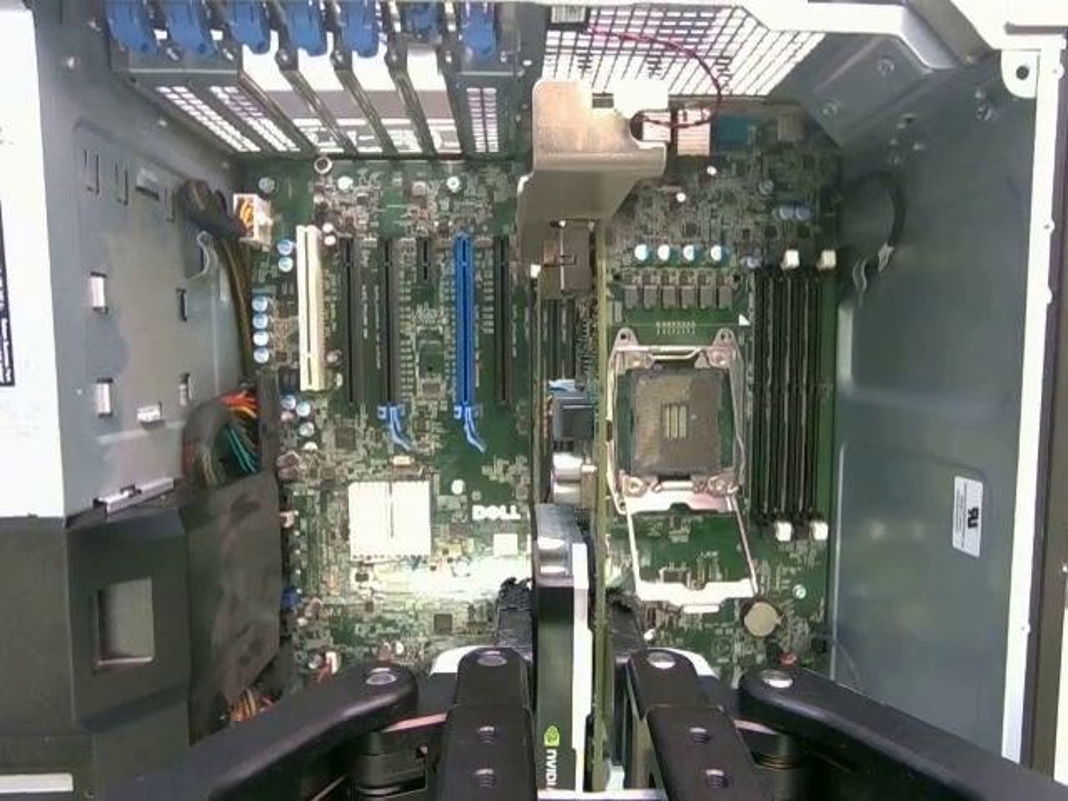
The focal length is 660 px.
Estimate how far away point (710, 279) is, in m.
0.361
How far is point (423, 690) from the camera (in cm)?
10.4
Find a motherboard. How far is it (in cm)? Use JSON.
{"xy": [424, 357], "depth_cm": 36.0}
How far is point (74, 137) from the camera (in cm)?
22.4
